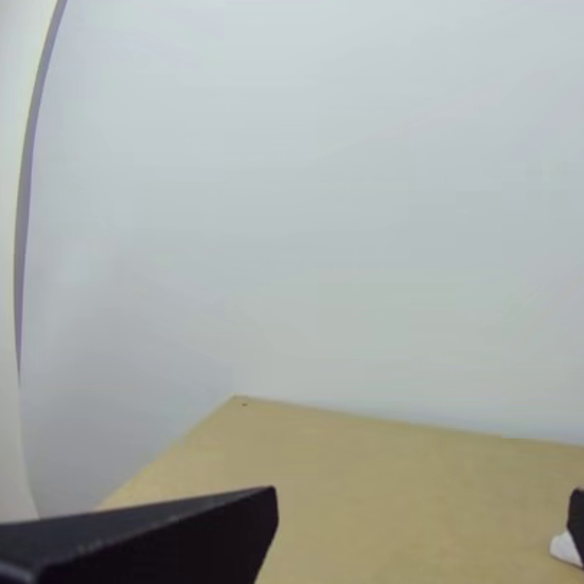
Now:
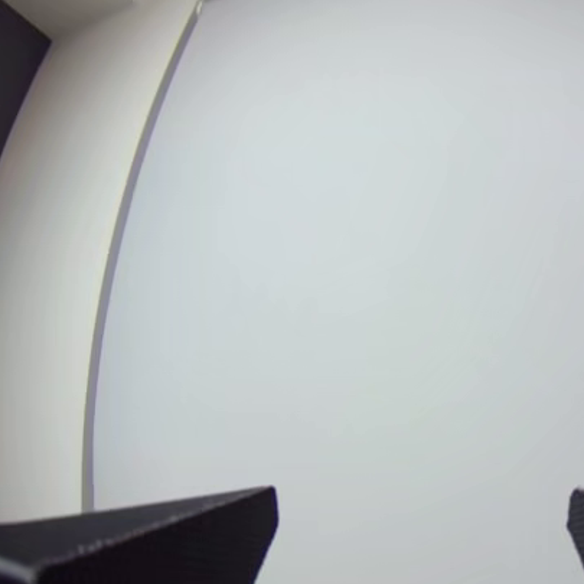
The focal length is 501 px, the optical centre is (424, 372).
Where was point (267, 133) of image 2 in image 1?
out of view
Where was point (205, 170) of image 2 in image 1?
out of view
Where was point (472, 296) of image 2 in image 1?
out of view
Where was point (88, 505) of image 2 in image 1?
[22, 210]
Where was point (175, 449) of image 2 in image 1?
[120, 116]
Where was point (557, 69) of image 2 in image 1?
out of view
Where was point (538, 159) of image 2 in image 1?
out of view
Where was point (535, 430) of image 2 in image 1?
[500, 59]
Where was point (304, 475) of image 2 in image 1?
[256, 109]
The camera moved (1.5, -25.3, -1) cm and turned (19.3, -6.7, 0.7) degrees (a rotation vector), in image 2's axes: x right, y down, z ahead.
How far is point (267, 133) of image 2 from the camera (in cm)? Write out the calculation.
Same point in image 1: out of view, so can't triangulate
Estimated depth ≈ 67.7 cm
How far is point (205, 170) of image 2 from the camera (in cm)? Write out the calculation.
Same point in image 1: out of view, so can't triangulate
Estimated depth ≈ 68.6 cm
